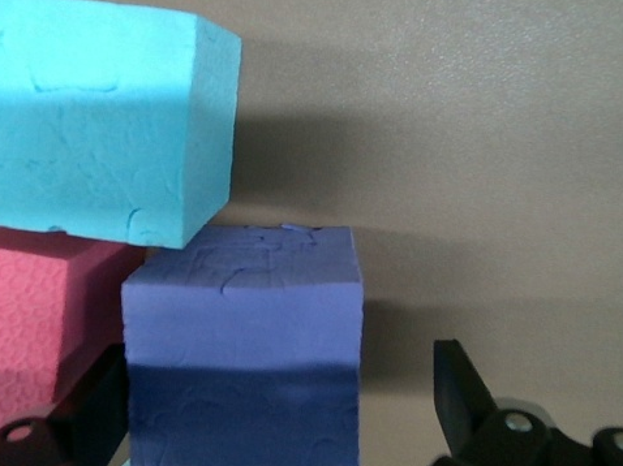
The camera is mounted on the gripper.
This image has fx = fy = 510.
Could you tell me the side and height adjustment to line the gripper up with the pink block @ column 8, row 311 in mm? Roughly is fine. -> left by 68 mm, then up by 27 mm
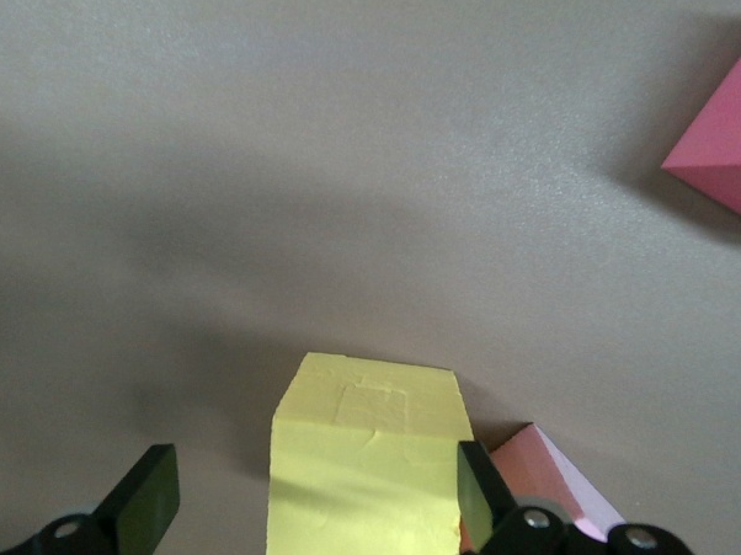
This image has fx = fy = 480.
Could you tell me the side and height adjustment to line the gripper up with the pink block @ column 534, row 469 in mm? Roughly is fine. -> right by 79 mm, then down by 14 mm
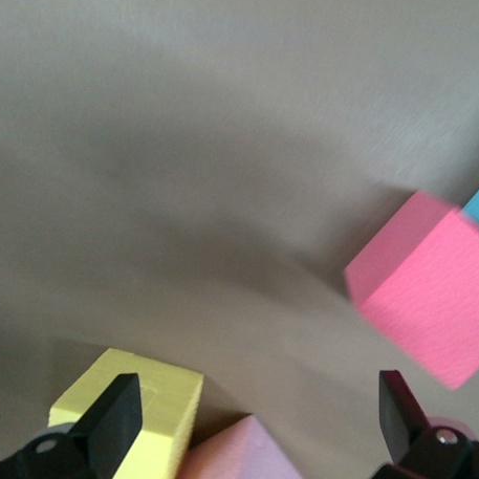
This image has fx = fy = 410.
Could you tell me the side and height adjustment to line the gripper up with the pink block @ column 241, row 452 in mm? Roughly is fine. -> left by 15 mm, then down by 72 mm
